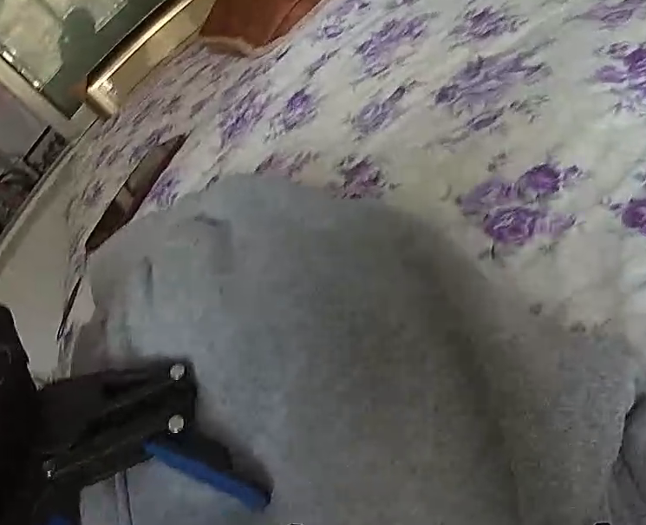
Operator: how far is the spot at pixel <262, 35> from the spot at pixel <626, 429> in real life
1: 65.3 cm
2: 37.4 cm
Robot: 1
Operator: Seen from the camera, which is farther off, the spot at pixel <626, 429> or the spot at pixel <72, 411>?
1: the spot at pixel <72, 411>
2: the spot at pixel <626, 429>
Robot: 1
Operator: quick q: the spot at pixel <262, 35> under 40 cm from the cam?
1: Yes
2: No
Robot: 2
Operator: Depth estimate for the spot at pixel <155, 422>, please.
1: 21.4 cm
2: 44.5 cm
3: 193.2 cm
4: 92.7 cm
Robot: 1
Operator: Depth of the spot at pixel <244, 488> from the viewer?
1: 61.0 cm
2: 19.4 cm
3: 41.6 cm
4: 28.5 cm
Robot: 2
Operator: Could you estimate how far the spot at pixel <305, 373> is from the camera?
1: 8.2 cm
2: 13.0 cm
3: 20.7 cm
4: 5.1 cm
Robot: 3
